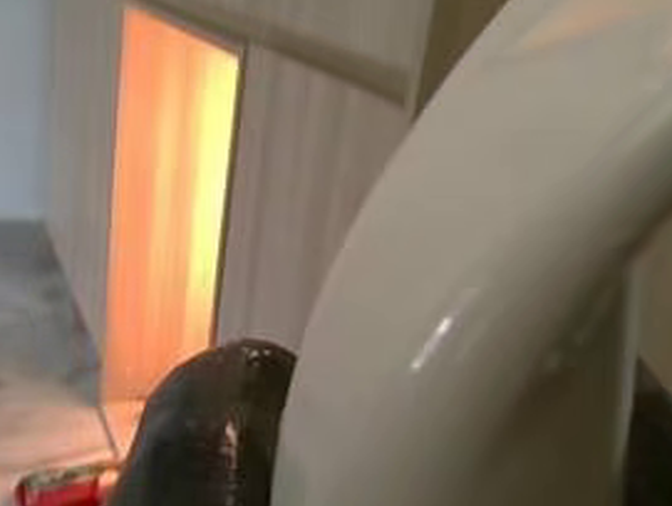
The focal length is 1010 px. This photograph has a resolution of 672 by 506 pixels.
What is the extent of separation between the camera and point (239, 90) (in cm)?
104.0

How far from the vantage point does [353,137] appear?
808mm

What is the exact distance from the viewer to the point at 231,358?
8.1 cm

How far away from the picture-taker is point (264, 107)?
0.989m

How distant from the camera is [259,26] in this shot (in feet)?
3.286

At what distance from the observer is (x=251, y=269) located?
999 millimetres
